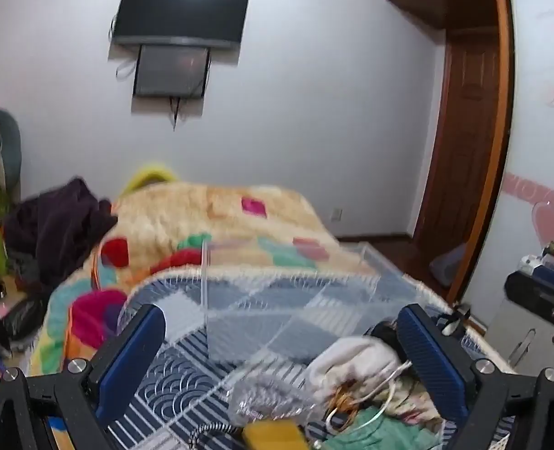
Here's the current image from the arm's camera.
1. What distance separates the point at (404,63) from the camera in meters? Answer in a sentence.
It's roughly 1.74 m from the lens.
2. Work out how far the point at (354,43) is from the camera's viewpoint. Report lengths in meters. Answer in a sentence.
Its depth is about 1.55 m.
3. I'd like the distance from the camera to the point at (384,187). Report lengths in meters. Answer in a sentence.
The depth is 2.08 m.
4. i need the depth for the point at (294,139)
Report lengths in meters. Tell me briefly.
1.68 m or so.
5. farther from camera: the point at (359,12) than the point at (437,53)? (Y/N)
N.
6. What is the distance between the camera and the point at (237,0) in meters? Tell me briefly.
Estimated at 1.17 m.
